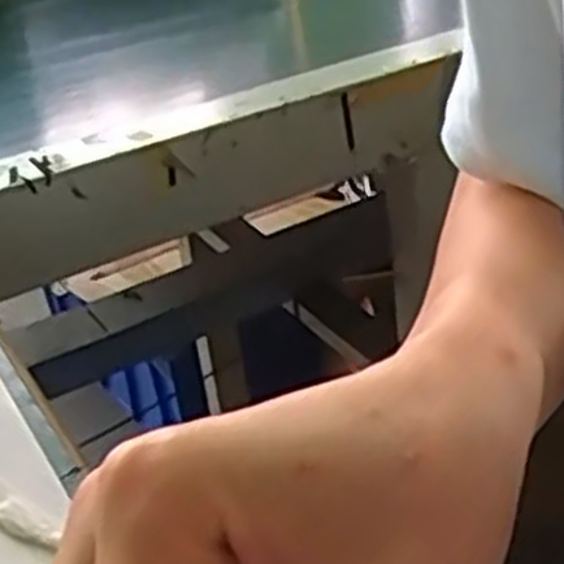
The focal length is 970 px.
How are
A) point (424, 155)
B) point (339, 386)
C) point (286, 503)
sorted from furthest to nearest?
1. point (424, 155)
2. point (339, 386)
3. point (286, 503)

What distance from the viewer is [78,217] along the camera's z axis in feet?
1.70

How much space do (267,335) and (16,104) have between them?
342 millimetres

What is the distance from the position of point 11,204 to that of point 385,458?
14.23 inches

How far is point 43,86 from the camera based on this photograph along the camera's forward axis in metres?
0.96

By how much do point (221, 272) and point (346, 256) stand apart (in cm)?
11.9

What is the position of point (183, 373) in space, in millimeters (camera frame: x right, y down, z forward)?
(-81, 76, 835)

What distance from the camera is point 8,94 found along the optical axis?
0.94 meters

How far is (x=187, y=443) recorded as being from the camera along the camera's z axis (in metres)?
0.17

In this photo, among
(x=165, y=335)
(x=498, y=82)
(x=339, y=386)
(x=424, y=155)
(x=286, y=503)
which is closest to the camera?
(x=286, y=503)

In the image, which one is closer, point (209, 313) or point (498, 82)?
point (498, 82)

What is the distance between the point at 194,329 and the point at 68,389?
0.11m

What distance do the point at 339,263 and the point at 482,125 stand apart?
0.59m

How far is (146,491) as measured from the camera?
0.549 ft

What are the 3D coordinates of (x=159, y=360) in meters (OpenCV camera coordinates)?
(-0.100, 0.064, 0.825)

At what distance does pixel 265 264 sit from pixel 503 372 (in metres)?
0.66

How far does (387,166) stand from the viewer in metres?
0.61

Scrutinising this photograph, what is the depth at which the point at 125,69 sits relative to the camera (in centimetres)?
101.3

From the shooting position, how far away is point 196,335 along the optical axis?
2.754ft

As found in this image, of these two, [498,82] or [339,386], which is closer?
[339,386]

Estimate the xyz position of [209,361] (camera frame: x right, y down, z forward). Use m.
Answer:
(-0.060, 0.067, 0.847)

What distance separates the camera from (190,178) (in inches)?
21.29

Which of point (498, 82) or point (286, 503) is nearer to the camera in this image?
point (286, 503)
